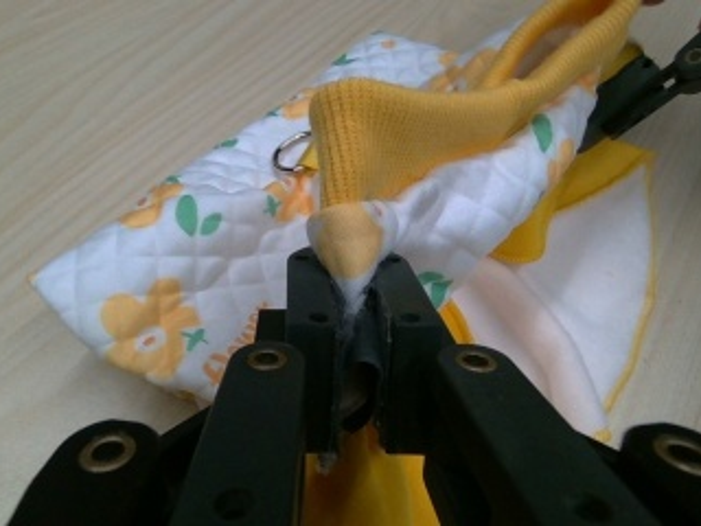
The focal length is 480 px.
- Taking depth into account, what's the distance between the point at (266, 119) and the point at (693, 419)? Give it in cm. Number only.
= 18.9
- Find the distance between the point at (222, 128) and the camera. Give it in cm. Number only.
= 21.7
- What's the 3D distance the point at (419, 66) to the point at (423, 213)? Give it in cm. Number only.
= 13.2
